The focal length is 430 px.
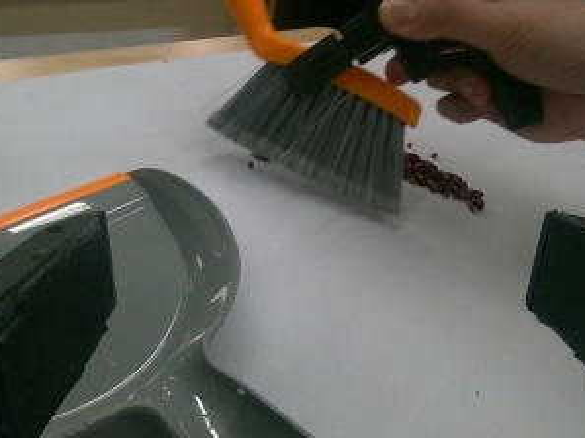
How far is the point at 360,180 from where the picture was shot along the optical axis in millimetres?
278

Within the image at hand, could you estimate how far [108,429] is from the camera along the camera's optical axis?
137mm

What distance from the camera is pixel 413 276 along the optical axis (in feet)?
0.84

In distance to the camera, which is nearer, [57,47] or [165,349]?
[165,349]

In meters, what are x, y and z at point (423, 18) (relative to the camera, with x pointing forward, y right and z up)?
(0.216, 0.066, 0.101)

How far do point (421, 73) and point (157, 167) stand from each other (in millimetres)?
181

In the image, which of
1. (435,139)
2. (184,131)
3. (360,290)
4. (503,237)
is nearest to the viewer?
(360,290)

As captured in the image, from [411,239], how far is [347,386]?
0.407 ft

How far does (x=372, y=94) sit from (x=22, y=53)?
147.8cm

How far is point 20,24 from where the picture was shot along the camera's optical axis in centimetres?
128.0

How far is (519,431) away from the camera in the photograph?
0.623 ft

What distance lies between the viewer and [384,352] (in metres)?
0.21

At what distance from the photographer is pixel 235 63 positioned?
18.81 inches

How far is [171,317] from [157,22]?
165.5cm

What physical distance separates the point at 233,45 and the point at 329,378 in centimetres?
52.1

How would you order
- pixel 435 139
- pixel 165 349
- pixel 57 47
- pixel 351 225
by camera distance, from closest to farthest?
pixel 165 349 < pixel 351 225 < pixel 435 139 < pixel 57 47

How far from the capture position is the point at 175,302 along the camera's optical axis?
204 mm

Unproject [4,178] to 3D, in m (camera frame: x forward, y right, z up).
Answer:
(0.252, -0.176, 0.025)

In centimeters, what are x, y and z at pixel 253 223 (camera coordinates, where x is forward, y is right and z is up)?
(26.4, -2.5, -0.3)

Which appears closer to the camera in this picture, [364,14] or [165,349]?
[165,349]

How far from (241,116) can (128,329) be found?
0.16 m

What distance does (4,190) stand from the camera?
24.3cm
